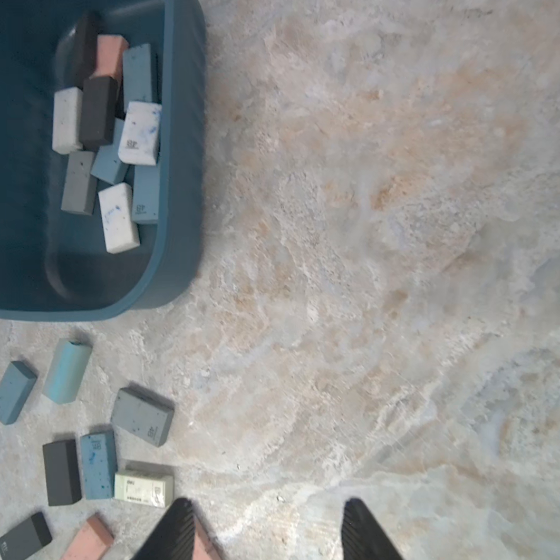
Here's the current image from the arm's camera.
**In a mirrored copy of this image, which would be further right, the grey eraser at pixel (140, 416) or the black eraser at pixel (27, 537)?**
The black eraser

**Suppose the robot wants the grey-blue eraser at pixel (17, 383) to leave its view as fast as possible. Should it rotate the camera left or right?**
Right

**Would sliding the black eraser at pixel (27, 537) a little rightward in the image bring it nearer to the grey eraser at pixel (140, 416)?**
Yes

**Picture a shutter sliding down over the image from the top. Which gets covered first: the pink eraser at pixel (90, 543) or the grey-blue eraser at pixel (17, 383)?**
The grey-blue eraser

